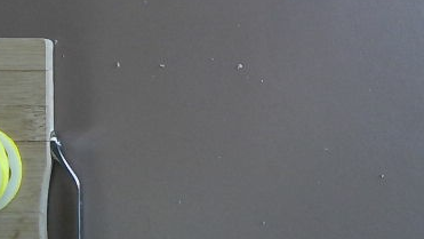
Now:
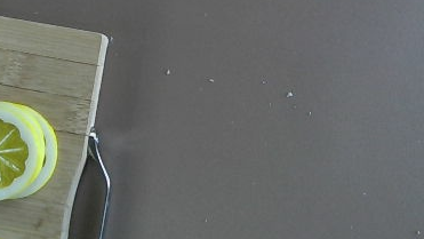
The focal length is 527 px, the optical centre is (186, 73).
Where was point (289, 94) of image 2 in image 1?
[239, 66]
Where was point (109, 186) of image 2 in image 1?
[79, 186]
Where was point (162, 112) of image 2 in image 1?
[119, 105]
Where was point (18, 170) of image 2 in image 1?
out of view
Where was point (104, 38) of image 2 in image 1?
[48, 42]
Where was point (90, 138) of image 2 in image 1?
[52, 143]
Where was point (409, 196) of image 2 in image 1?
[369, 143]
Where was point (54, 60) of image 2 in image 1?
[1, 72]
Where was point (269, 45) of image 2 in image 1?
[212, 21]
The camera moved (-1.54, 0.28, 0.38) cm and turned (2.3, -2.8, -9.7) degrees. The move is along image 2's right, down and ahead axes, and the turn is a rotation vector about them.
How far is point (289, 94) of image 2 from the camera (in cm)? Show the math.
Match in image 1: (239, 66)
Lens distortion: small
With the camera's turn undone = (239, 66) rotated by (-2.3, 2.8, 9.7) degrees = (264, 98)
Disparity in x = 264 - 289 = -25 px
Pixels from centre = 264 - 186 = 78 px
Depth = (focal length * move right - pixels from centre * move ahead) / disparity = (527 * (-1.54) - 78 * 0.38) / (-25) = (-811.58 - 29.64) / (-25) = -841.22 / (-25) = 33.6 cm
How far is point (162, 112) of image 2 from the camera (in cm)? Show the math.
Match in image 1: (119, 105)
Lens distortion: small
With the camera's turn undone = (119, 105) rotated by (-2.3, 2.8, 9.7) degrees = (139, 116)
Disparity in x = 139 - 162 = -23 px
Pixels from centre = 139 - 186 = -47 px
Depth = (focal length * move right - pixels from centre * move ahead) / disparity = (527 * (-1.54) - (-47) * 0.38) / (-23) = (-811.58 - (-17.86)) / (-23) = -793.72 / (-23) = 34.5 cm
